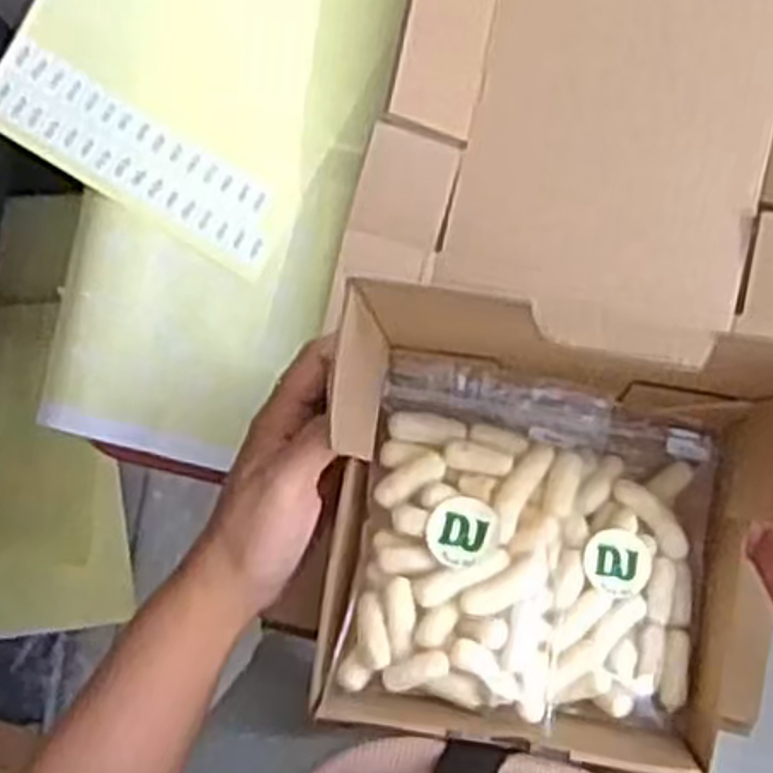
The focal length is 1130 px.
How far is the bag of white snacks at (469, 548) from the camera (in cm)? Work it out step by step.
Endpoints: (492, 364), (492, 739)
True span: about 15.5 cm
Span in pixels = 739 - 364 = 375 px
Distance from the camera = focal length * true span / span in pixels = 1130 * 15.5 / 375 = 46.7 cm
